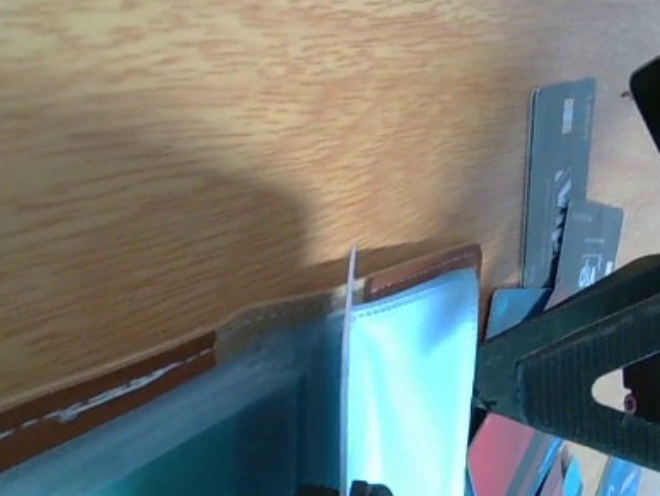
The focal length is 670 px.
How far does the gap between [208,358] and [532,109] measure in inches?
5.19

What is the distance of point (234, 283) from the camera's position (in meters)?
0.109

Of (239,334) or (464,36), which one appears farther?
(464,36)

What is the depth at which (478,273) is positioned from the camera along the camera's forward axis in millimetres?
184

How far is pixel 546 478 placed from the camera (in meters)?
0.247

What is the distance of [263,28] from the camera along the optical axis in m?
0.106

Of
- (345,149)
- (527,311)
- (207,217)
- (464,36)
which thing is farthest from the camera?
(527,311)

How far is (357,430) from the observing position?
0.130m

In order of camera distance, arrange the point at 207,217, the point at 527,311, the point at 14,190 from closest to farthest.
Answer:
the point at 14,190, the point at 207,217, the point at 527,311

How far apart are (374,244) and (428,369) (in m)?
0.032

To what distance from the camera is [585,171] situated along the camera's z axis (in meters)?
0.240

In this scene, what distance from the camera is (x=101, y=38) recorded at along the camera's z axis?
0.084 meters

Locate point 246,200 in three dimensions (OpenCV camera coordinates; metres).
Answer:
(-0.013, -0.008, 0.108)

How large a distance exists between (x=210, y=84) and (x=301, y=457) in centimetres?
6.7

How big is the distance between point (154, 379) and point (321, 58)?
6.1 centimetres

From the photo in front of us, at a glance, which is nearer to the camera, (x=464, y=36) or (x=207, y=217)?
(x=207, y=217)

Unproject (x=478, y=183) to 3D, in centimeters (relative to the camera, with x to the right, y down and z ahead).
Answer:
(3.9, -1.7, 17.6)

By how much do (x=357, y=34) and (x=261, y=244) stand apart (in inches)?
1.72

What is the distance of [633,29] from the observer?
265 mm

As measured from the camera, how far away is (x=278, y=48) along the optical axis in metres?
0.109

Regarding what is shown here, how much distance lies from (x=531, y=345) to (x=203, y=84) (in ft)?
0.387

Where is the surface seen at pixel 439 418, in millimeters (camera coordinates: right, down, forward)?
(26, 40, 154)

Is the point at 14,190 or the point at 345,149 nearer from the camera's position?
the point at 14,190
